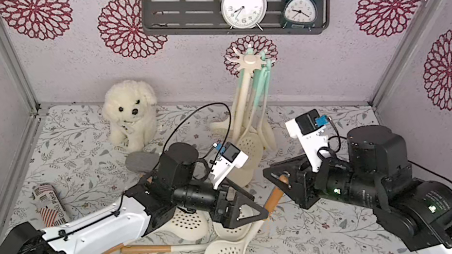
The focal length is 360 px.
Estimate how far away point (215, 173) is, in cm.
71.2
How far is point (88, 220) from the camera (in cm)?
53.5
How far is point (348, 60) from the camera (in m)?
1.157
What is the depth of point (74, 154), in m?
1.111
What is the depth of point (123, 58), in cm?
114.0
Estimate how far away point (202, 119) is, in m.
1.207
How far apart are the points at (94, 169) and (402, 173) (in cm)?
82.1
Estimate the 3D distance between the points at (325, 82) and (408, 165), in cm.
80.2
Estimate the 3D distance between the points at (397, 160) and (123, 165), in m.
0.767
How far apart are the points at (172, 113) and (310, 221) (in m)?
0.549
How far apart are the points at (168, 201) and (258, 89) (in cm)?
31.0
